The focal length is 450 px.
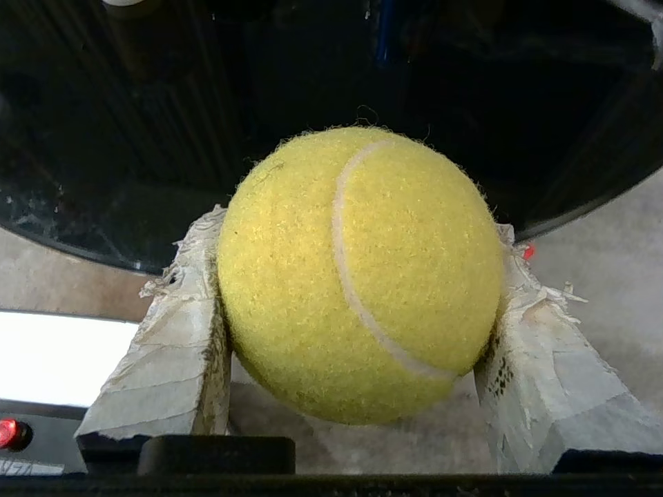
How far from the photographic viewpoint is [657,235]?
772 mm

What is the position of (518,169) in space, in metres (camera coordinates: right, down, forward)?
(0.133, -0.057, 0.326)

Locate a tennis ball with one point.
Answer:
(359,273)

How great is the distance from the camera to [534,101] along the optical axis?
0.35m

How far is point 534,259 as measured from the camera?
0.76 m

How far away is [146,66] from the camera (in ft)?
1.22

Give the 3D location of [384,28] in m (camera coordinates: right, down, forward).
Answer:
(0.045, -0.190, 0.386)

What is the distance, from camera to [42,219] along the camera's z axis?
1.010 ft

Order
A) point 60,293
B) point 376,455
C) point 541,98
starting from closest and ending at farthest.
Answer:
point 541,98, point 376,455, point 60,293

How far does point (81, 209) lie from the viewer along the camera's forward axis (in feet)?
1.02

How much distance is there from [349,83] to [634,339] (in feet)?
2.05

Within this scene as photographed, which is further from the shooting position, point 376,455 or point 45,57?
point 376,455

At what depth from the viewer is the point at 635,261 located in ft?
2.47

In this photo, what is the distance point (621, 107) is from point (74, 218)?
41.5cm

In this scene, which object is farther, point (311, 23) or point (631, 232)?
point (631, 232)

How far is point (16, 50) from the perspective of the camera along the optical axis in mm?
384

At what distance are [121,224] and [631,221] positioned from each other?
81.6 cm

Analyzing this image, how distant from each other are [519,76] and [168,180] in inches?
11.28
